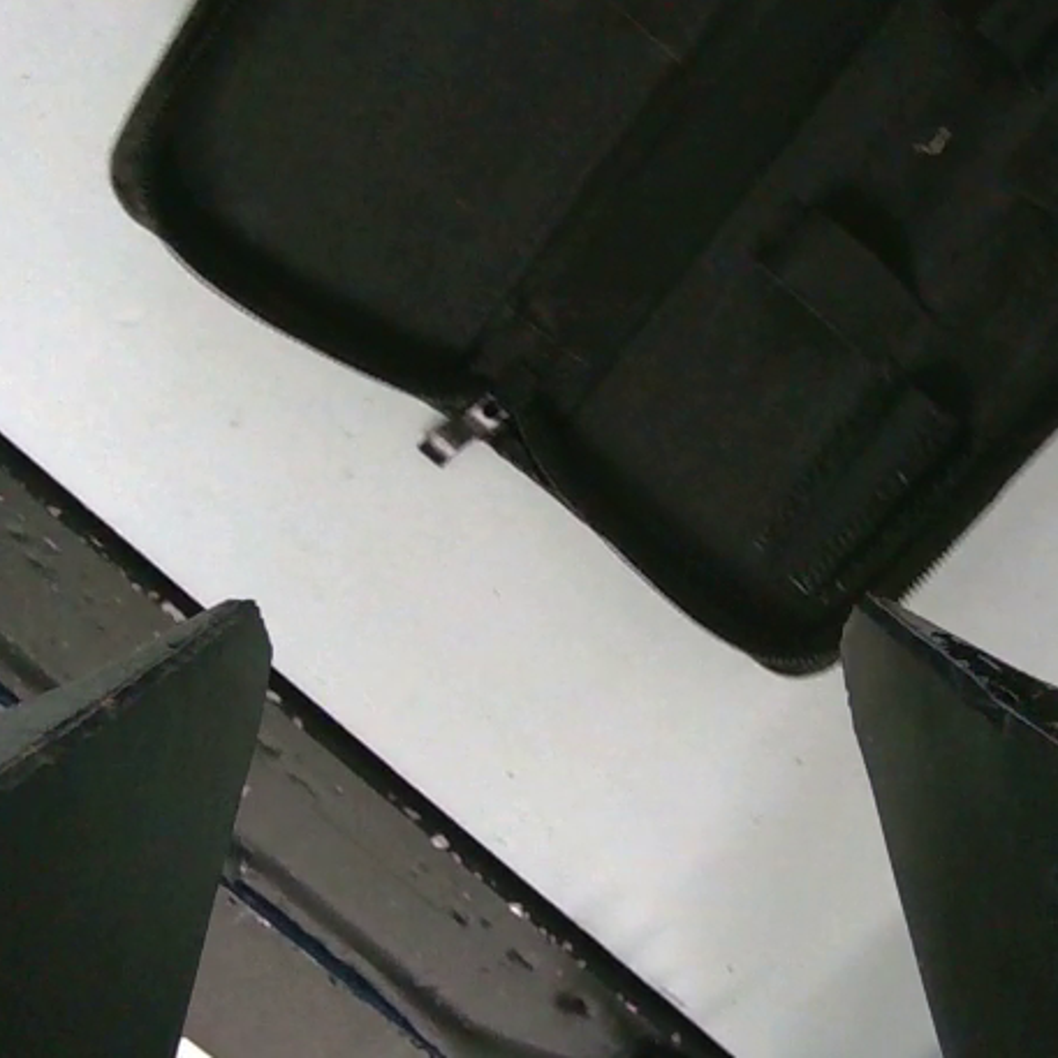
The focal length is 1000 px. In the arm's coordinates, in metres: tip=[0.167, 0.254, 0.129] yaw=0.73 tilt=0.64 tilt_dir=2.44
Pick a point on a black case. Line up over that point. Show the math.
Black case: at (748, 211)
Where the gripper would land: (597, 470)
Offset right in the image ≈ 0.035 m
Offset up in the image ≈ 0.064 m
Image right, in the arm's axes = (cos(yaw), sin(yaw)) = (cos(0.73), sin(0.73)) = (0.745, 0.667)
Image up, in the arm's axes = (-sin(yaw), cos(yaw)) = (-0.667, 0.745)
Move = offset right × image right + offset up × image up = 0.035 × (0.745, 0.667) + 0.064 × (-0.667, 0.745) = (-0.017, 0.071) m
Goal = tip + move = (0.167, 0.254) + (-0.017, 0.071) = (0.150, 0.325) m
Distance to move = √((-0.017)² + 0.071²) = 0.073 m
Lined up to begin with (within 0.02 m)? 0.073 ≥ 0.02, so no
